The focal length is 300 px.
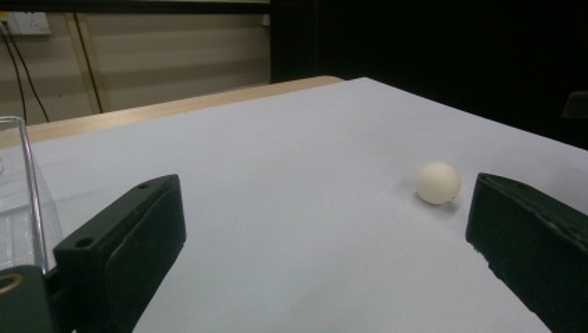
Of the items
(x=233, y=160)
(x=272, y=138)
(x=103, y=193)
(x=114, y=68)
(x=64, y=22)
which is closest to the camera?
(x=103, y=193)

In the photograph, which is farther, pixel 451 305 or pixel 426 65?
pixel 426 65

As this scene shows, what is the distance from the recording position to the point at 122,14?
1.193 metres

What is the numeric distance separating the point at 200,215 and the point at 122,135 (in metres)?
0.175

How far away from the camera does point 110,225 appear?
6.0 centimetres

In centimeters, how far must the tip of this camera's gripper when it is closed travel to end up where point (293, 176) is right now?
19.4

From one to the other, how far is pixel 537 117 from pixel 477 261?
694 millimetres

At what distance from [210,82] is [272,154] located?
1.428 meters

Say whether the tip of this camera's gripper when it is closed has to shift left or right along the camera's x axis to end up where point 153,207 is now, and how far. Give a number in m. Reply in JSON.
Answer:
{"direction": "left", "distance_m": 0.043}

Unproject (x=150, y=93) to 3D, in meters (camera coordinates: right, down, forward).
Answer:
(-0.699, -0.356, 1.458)

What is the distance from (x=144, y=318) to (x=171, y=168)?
0.158 metres

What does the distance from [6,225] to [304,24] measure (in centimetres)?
133.8

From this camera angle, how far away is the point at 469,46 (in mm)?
817

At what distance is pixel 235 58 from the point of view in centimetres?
165.5

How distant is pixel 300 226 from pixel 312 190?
0.169 feet

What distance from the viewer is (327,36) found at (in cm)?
129.2

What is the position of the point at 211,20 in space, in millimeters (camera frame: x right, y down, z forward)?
(-410, -727, 1486)

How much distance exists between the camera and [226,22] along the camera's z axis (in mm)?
1538

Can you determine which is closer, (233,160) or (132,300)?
(132,300)

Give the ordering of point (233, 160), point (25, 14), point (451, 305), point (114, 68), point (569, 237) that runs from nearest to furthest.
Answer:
point (569, 237) → point (451, 305) → point (233, 160) → point (25, 14) → point (114, 68)

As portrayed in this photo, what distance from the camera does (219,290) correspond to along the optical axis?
0.193 metres

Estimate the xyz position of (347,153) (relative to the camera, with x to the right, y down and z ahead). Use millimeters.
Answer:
(63, -16, 357)

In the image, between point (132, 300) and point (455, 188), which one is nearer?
point (132, 300)

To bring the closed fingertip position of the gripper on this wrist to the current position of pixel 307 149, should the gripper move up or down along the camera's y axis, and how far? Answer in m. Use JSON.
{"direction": "up", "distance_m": 0.028}

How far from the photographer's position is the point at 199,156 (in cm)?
32.5

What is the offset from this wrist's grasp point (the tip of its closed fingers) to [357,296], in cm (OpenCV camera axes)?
(3.2, 7.8, 8.4)

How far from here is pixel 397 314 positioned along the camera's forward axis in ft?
0.621
